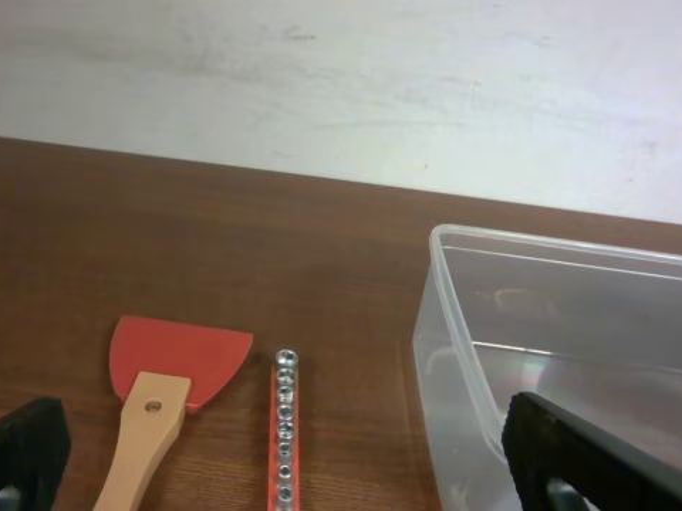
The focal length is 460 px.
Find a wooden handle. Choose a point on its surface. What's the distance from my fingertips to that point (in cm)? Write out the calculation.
Where the fingertips would meet: pixel (284, 419), depth ~ 9.5 cm
Wooden handle: pixel (154, 405), depth ~ 27.5 cm
Ahead = object depth - fingertip depth = 27.5 - 9.5 = 18.0 cm
Right of the fingertips ~ -8.0 cm
Down from the fingertips ~ 5.5 cm
Total distance = sqrt(ahead**2 + right**2 + down**2) = sqrt(18.0**2 + (-8.0)**2 + 5.5**2) = 20.5 cm
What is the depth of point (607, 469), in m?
0.07
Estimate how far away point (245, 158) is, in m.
0.62
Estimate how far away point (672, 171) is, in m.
0.58
